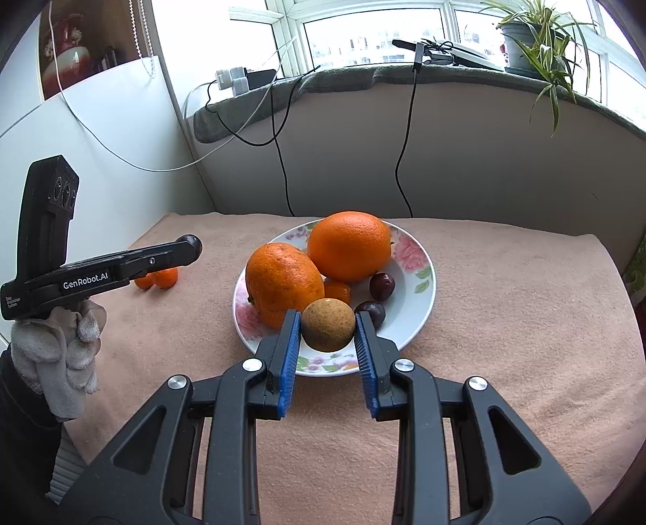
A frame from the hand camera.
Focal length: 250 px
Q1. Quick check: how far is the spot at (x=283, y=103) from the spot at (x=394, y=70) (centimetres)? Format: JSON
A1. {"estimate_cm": 19.7}

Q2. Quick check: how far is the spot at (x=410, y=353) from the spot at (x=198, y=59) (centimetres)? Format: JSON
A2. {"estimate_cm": 76.9}

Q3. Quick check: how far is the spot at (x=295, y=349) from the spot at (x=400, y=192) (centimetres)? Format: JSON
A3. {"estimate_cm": 38.2}

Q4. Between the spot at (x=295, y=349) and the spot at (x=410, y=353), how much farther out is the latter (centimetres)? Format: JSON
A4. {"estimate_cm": 7.8}

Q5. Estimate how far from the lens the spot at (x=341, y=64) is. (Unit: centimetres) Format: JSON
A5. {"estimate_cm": 92.2}

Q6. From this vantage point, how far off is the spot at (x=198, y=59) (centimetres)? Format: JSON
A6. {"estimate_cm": 44.4}

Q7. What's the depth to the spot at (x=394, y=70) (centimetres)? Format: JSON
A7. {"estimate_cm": 28.9}

